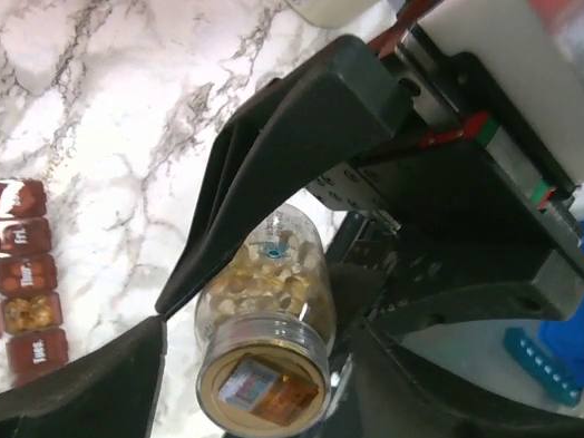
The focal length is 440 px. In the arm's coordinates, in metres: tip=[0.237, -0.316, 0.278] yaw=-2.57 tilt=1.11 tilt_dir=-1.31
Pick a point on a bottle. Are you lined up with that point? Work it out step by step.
Bottle: pixel (264, 311)
Going straight down, the gripper lands at: (257, 327)
Gap right in the image ≈ -0.008 m
Gap up in the image ≈ 0.005 m
Image right, in the arm's axes = (cos(yaw), sin(yaw)) = (cos(-2.57), sin(-2.57)) = (-0.841, -0.541)
Image up, in the arm's axes = (-sin(yaw), cos(yaw)) = (0.541, -0.841)
Move = gap right × image right + gap up × image up = -0.008 × (-0.841, -0.541) + 0.005 × (0.541, -0.841) = (0.009, 0.000) m
New position = tip + move = (0.237, -0.316) + (0.009, 0.000) = (0.246, -0.316) m
Distance to move = √(0.009² + 0.000²) = 0.009 m
Lined up (within 0.02 m)? 0.009 < 0.02, so yes
